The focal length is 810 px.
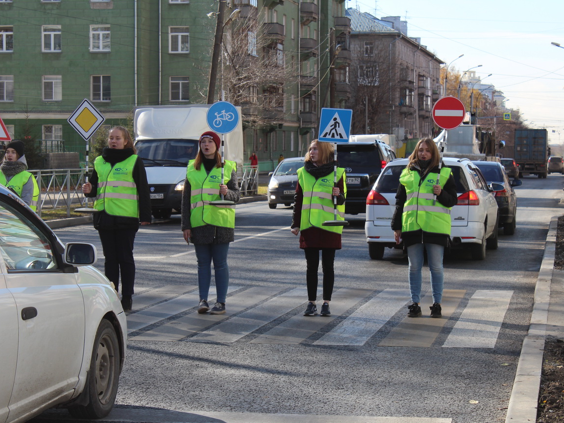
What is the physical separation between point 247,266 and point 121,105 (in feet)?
125

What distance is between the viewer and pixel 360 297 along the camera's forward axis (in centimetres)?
947

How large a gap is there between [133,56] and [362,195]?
3261 cm

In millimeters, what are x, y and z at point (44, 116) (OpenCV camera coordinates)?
(-14399, -5781, 49283)

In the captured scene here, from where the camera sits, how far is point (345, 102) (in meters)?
73.8

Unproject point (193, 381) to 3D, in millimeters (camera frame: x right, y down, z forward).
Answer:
(-630, 1207, 5773)

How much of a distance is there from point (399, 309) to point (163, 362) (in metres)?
3.18

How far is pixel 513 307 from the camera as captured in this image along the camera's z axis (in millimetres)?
8823

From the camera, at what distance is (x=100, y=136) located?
125 ft

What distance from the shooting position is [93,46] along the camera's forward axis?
48792mm

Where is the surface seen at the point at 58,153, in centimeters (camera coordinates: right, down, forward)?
(-1107, -288, 4033)

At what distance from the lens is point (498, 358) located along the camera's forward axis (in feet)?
21.2

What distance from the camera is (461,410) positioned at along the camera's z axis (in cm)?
508

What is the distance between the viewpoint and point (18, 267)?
3.96 m

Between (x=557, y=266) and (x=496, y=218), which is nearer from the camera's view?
(x=557, y=266)

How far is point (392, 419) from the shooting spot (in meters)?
4.88

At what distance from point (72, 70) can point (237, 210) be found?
2776 cm

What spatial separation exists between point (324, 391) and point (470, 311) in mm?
3496

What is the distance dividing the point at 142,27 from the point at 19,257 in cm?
4627

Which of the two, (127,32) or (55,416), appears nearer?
(55,416)

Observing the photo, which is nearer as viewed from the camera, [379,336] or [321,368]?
[321,368]

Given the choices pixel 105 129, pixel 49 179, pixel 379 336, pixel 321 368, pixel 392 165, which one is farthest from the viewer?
pixel 105 129

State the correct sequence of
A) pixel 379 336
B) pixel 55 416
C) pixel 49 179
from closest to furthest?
pixel 55 416 < pixel 379 336 < pixel 49 179
